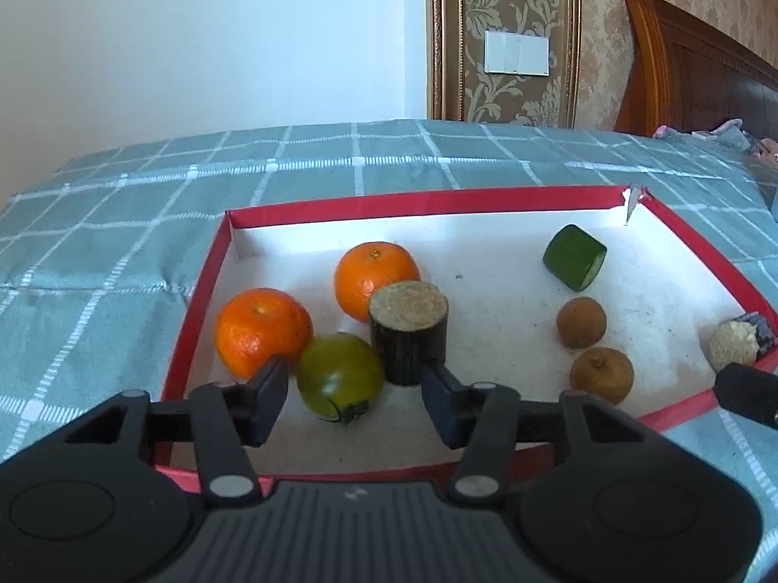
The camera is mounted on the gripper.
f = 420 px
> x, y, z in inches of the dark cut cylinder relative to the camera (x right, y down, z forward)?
(0.8, 1.0, 6.3)
